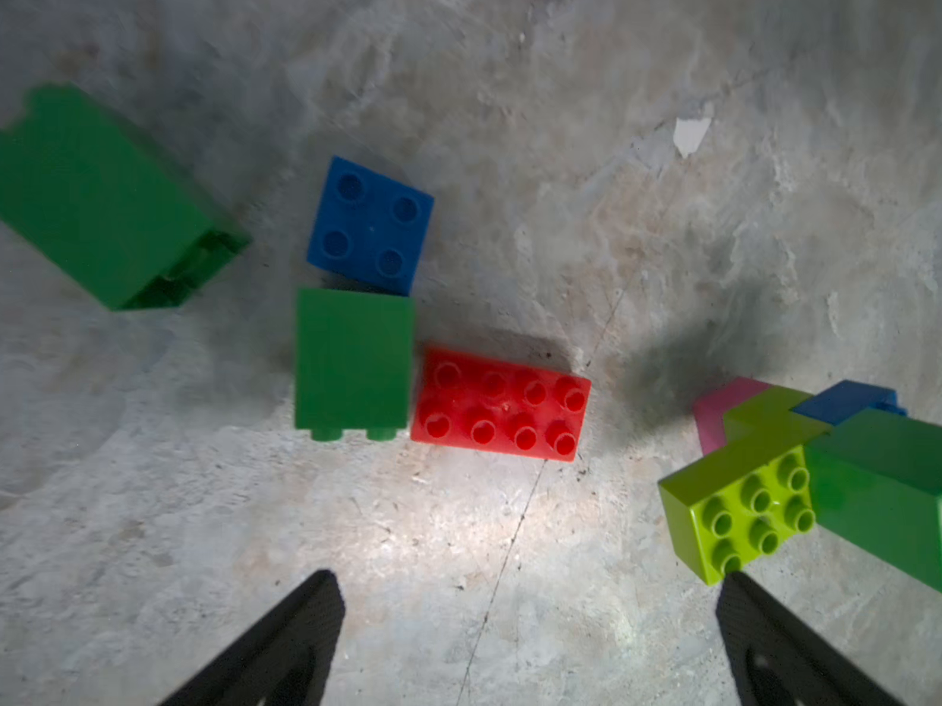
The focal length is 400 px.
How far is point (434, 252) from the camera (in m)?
0.150
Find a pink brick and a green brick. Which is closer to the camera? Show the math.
Pink brick: at (712, 405), depth ≈ 18.8 cm
Green brick: at (918, 489), depth ≈ 11.3 cm
Comparison: 11.3 < 18.8
Answer: green brick
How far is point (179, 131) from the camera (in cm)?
12.3
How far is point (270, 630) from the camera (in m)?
0.073
